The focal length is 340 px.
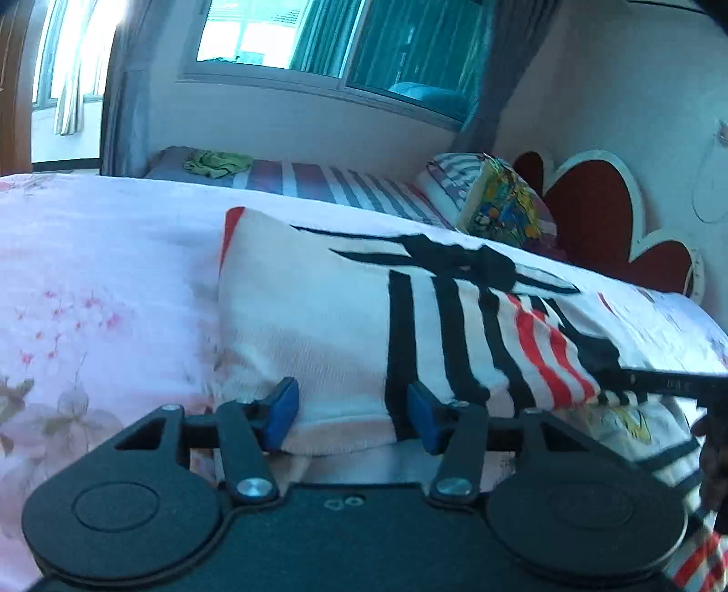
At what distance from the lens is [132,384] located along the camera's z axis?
0.423 ft

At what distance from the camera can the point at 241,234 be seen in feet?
0.747

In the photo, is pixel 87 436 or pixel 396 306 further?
pixel 396 306

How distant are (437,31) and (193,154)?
1.553 metres

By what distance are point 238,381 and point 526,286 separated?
0.346 meters

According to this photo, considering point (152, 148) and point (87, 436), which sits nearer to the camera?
point (87, 436)

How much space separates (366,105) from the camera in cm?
155.2

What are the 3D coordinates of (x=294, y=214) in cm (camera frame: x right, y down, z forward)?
(-6.3, -10.1, 33.8)

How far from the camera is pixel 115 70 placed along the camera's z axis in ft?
3.039

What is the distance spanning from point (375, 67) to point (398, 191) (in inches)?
30.26

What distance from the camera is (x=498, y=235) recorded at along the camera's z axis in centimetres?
132.1

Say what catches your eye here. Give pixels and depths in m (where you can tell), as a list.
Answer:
- white knit sweater (319, 319)
- green cloth (219, 162): 1.264 m
- striped sheet (346, 182): 1.529 m
- pink floral bed sheet (91, 296): 0.157 m
- red headboard (592, 214): 1.292 m

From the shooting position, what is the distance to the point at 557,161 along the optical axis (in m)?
1.535

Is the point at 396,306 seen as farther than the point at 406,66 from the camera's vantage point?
No

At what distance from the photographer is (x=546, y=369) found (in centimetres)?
20.7

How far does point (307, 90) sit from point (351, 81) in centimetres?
24.6

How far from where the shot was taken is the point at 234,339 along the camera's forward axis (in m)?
0.166

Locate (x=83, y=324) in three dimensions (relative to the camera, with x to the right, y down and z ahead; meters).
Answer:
(-0.149, 0.007, 0.140)
